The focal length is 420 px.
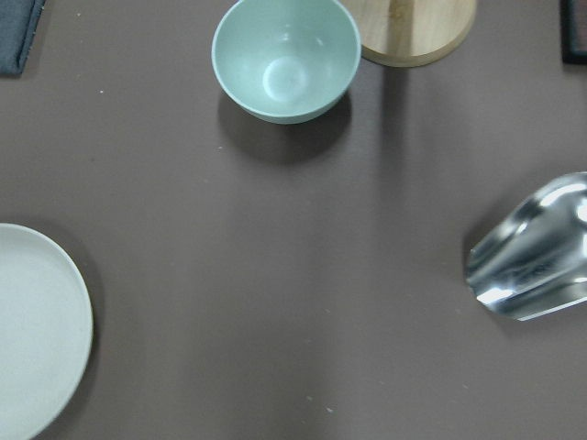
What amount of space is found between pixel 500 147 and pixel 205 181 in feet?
0.930

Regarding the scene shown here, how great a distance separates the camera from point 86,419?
37.7cm

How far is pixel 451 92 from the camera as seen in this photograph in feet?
1.364

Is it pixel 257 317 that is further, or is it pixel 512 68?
pixel 512 68

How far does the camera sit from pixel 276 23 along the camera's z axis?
0.418 meters

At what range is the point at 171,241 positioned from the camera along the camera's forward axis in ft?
1.329

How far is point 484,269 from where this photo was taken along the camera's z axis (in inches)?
14.30

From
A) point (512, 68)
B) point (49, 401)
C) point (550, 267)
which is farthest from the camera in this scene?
point (512, 68)

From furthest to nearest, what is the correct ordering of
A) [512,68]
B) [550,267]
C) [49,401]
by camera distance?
[512,68], [49,401], [550,267]

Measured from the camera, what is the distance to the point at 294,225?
40.0 cm

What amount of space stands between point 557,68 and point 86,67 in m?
0.481

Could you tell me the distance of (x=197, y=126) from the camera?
428mm

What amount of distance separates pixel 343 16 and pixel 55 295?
0.372 metres

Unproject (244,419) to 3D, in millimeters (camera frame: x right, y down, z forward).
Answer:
(-43, 174, 367)

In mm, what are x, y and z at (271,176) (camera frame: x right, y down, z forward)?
(-22, -41, 412)

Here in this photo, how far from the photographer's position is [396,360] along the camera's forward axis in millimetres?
368

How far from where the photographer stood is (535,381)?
0.356 metres

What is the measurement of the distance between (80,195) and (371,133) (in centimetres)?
29.4

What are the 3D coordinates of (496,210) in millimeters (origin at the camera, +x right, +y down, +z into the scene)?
(185, -8, 389)

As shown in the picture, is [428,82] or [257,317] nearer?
[257,317]

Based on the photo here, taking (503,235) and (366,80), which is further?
(366,80)

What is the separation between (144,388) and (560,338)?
366 mm

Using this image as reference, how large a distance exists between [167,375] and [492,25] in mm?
463
